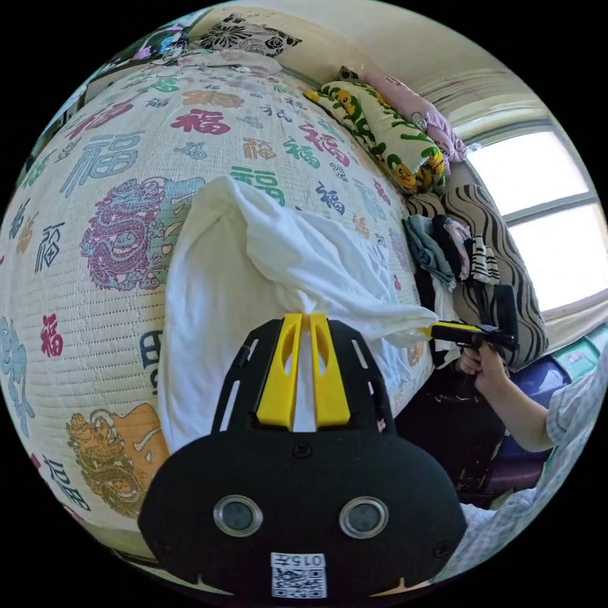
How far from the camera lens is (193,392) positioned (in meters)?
0.13

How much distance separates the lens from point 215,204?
0.16 meters

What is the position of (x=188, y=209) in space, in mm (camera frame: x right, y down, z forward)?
(-131, -112, 153)

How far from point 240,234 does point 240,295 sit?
0.222ft

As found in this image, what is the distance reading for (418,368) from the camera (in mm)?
416

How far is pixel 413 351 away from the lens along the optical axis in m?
0.40

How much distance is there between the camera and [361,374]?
0.08 meters

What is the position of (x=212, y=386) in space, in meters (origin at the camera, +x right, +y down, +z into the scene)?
(-0.087, 0.070, 0.143)

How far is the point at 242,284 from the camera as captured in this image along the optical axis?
173 mm

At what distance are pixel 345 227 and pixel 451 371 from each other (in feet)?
2.68

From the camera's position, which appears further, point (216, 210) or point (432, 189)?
point (432, 189)

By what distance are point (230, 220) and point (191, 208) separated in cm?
4.5

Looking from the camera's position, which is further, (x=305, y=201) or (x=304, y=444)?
(x=305, y=201)

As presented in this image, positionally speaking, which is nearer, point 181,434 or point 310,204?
point 181,434

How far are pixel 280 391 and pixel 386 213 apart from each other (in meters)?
0.59

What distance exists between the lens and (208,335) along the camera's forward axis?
14.8 cm

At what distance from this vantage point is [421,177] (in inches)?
25.49

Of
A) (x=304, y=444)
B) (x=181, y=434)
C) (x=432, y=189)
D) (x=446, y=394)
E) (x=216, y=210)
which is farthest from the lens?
(x=432, y=189)

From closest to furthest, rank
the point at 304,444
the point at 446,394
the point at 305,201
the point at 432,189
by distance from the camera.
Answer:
the point at 304,444 → the point at 305,201 → the point at 446,394 → the point at 432,189

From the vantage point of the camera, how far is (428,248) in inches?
20.30

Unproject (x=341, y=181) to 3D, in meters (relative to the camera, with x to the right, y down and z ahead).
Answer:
(0.084, -0.303, 0.350)

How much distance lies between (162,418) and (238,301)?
0.443 ft

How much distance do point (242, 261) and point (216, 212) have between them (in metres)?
0.06
